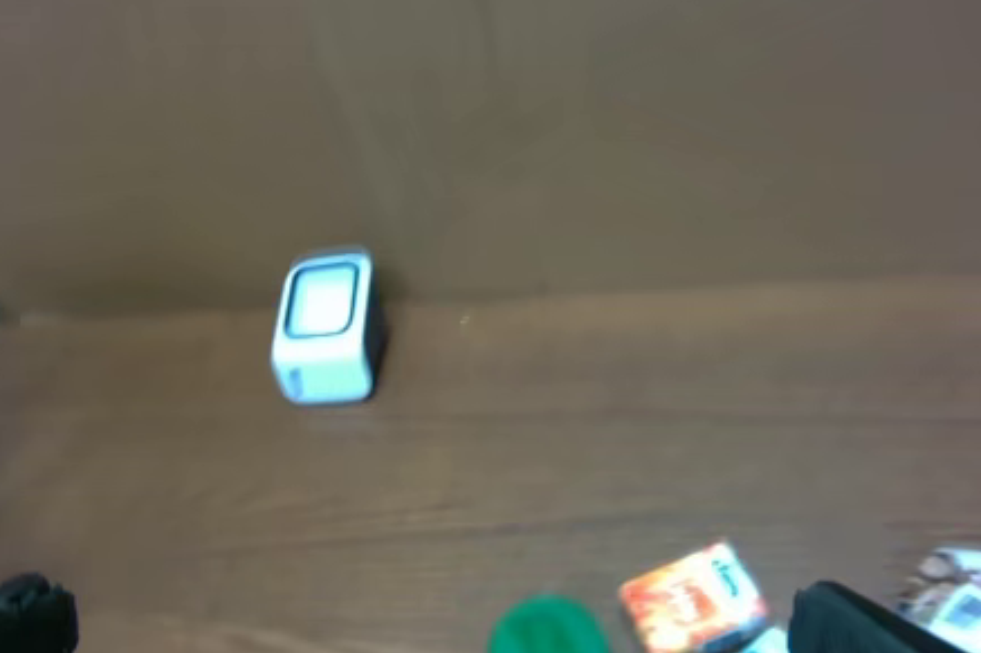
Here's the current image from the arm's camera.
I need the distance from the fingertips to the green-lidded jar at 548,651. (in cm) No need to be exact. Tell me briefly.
Distance is 32 cm.
